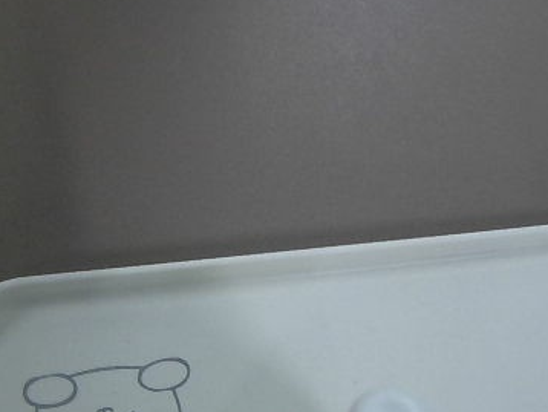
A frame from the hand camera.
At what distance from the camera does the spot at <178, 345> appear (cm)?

27.7

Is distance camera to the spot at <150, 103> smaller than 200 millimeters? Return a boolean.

False

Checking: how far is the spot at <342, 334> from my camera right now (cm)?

28.8

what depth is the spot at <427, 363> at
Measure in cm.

29.1

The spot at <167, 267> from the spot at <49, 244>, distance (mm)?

45

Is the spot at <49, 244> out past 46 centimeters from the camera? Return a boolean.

False

